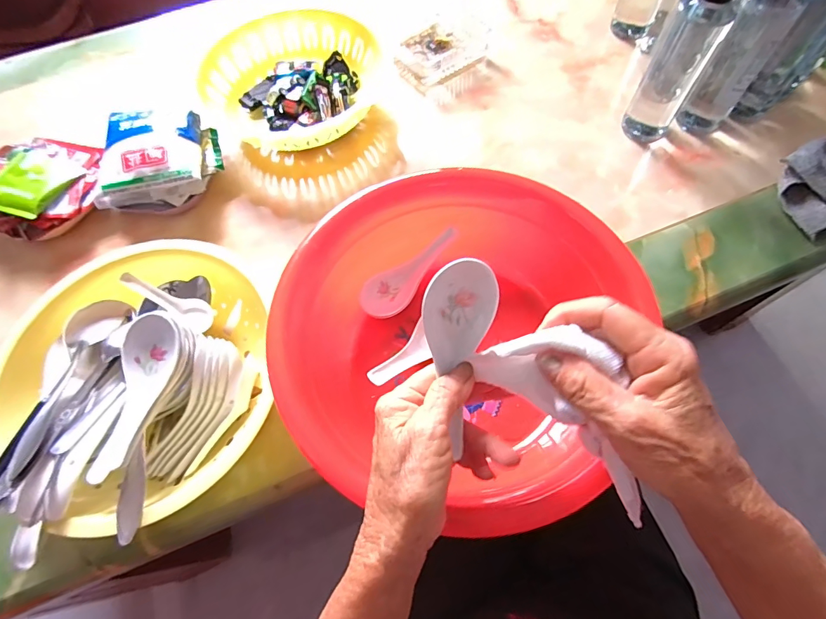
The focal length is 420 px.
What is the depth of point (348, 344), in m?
0.34
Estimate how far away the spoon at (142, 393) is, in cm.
34.5
